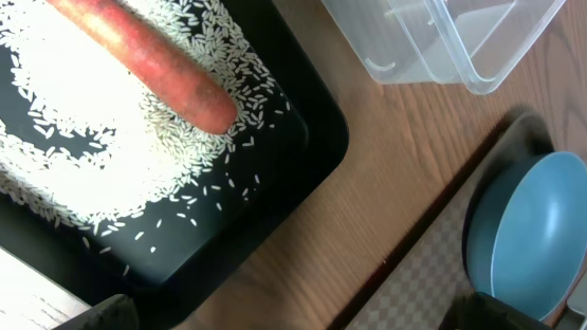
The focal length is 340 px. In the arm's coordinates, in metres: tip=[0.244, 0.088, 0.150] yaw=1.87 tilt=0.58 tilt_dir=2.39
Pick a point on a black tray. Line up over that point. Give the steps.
Black tray: pixel (171, 279)
Going straight down, the gripper lands at: (183, 203)
Offset right in the picture: about -0.011 m
Offset up in the picture: about -0.051 m
Picture right, in the arm's axes = (cos(yaw), sin(yaw)) = (cos(1.87), sin(1.87)) = (-0.295, 0.956)
Picture up, in the arm's axes = (-sin(yaw), cos(yaw)) = (-0.956, -0.295)
Move = offset right * picture right + offset up * picture up = -0.011 * (-0.295, 0.956) + (-0.051) * (-0.956, -0.295) = (0.052, 0.005) m
New position = tip + move = (0.244, 0.088) + (0.052, 0.005) = (0.296, 0.093) m
Distance to move = sqrt(0.052^2 + 0.005^2) = 0.052 m
Lined up before the move (within 0.02 m)? 0.052 >= 0.02, so no
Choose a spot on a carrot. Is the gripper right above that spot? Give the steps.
Carrot: pixel (171, 74)
Going straight down, the gripper lands at: (183, 203)
Offset right in the picture: about -0.007 m
Offset up in the picture: about 0.079 m
Picture right, in the arm's axes = (cos(yaw), sin(yaw)) = (cos(1.87), sin(1.87)) = (-0.295, 0.956)
Picture up, in the arm's axes = (-sin(yaw), cos(yaw)) = (-0.956, -0.295)
Move = offset right * picture right + offset up * picture up = -0.007 * (-0.295, 0.956) + 0.079 * (-0.956, -0.295) = (-0.073, -0.030) m
New position = tip + move = (0.244, 0.088) + (-0.073, -0.030) = (0.171, 0.058) m
Distance to move = sqrt((-0.073)^2 + (-0.030)^2) = 0.079 m
Lined up (within 0.02 m)? 0.079 >= 0.02, so no
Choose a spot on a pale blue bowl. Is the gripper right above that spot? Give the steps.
Pale blue bowl: pixel (533, 215)
Going straight down, the gripper lands at: (183, 203)
Offset right in the picture: about 0.415 m
Offset up in the picture: about -0.054 m
Picture right, in the arm's axes = (cos(yaw), sin(yaw)) = (cos(1.87), sin(1.87)) = (-0.295, 0.956)
Picture up, in the arm's axes = (-sin(yaw), cos(yaw)) = (-0.956, -0.295)
Move = offset right * picture right + offset up * picture up = 0.415 * (-0.295, 0.956) + (-0.054) * (-0.956, -0.295) = (-0.071, 0.413) m
New position = tip + move = (0.244, 0.088) + (-0.071, 0.413) = (0.173, 0.501) m
Distance to move = sqrt((-0.071)^2 + 0.413^2) = 0.419 m
Lined up (within 0.02 m)? 0.419 >= 0.02, so no
